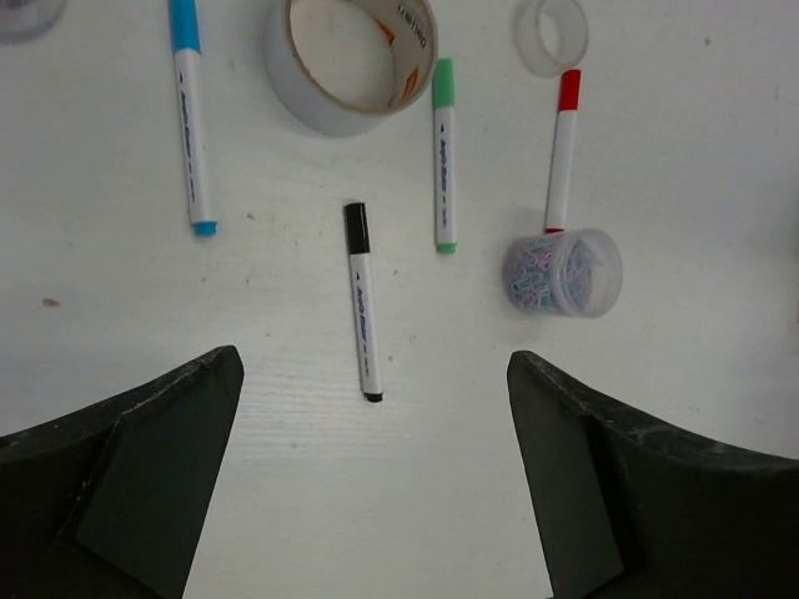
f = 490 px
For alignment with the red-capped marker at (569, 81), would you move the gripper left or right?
Right!
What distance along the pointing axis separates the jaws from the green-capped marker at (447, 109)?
Estimated 8.3 inches.
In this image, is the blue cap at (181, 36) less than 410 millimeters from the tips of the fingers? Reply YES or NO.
YES.
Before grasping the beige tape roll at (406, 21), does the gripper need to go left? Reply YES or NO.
NO.
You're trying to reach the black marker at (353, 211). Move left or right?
Left, no doubt.
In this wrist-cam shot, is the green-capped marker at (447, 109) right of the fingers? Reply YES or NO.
YES.
